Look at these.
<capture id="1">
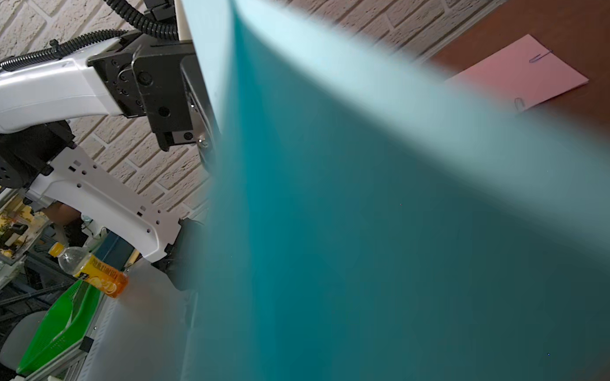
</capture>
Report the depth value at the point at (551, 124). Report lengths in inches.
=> Depth: 14.5 inches.
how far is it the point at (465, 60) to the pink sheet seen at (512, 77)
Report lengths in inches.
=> 4.2 inches
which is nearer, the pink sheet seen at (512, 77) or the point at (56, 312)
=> The pink sheet seen at (512, 77) is nearer the lens.
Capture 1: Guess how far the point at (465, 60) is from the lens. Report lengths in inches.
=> It's 20.7 inches away.
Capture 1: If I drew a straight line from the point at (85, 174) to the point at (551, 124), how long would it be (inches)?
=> Around 23.8 inches, point to point.
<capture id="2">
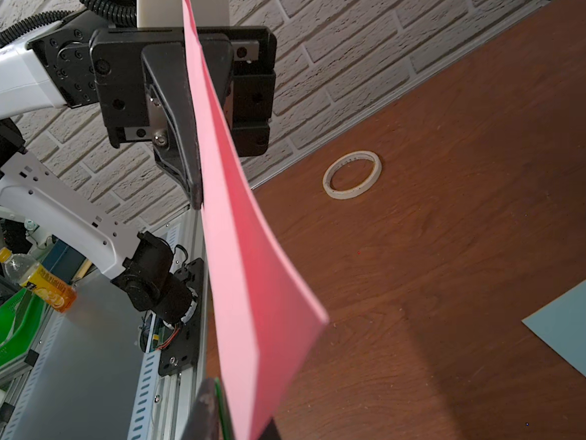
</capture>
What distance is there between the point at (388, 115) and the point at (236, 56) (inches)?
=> ~18.4 inches
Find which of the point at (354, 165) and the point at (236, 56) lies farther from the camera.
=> The point at (354, 165).
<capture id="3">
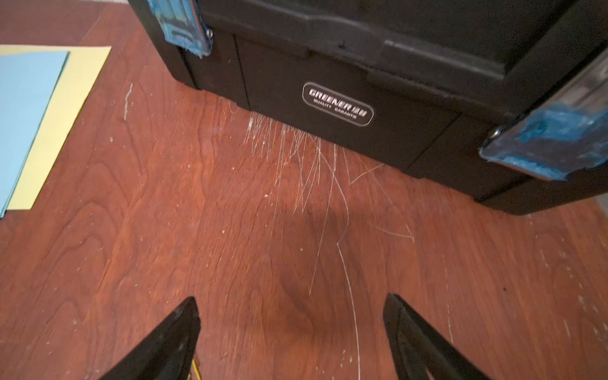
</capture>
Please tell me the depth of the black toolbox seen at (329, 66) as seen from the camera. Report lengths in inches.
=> I'd say 5.5 inches.
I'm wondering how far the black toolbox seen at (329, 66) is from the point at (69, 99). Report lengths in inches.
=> 11.2 inches
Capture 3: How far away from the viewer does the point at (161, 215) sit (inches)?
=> It's roughly 7.3 inches from the lens.
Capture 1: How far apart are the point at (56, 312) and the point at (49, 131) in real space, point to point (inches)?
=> Looks like 45.0 inches.
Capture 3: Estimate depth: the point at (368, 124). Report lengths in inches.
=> I'd estimate 6.7 inches.
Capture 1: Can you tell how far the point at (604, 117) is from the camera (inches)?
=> That's 13.3 inches.
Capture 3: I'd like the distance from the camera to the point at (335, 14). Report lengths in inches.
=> Its depth is about 4.7 inches.
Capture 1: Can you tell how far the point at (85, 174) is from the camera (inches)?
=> I'd say 15.7 inches.
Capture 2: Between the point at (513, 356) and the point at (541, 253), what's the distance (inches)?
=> roughly 3.9 inches
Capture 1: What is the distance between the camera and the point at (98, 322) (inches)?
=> Somewhere near 31.3 inches.
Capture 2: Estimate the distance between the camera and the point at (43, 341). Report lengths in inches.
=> Its depth is about 28.9 inches.
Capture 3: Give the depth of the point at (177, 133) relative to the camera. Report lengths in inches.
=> I'd estimate 8.6 inches.
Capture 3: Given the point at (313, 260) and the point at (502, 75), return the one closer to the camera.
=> It's the point at (502, 75).
